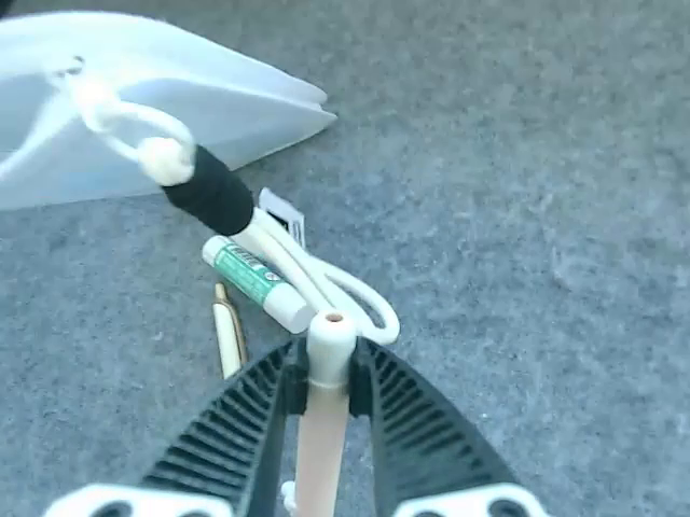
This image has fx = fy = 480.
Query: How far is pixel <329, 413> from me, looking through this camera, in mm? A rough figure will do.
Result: 126
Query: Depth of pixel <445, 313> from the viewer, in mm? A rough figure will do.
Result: 242
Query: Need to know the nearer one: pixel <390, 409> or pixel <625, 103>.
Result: pixel <390, 409>
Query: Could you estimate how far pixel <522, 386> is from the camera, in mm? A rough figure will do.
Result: 217
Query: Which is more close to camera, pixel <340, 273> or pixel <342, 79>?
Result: pixel <340, 273>
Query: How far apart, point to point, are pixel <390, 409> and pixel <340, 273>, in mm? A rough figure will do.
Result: 168
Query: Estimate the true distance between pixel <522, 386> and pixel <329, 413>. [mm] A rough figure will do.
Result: 123
